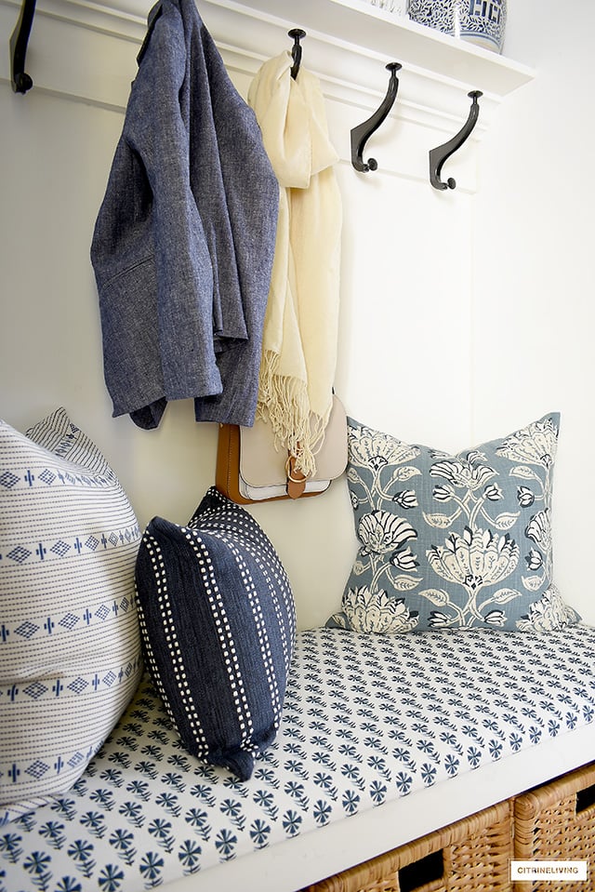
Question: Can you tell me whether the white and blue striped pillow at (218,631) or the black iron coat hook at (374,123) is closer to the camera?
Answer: The white and blue striped pillow

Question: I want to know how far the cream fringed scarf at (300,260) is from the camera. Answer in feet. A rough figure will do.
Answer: 7 feet

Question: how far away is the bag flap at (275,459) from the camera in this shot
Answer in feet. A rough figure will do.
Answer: 7 feet

